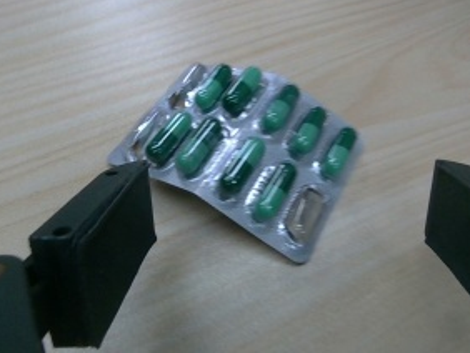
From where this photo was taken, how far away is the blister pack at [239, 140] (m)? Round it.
0.12 m

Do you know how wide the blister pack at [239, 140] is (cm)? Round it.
8 cm

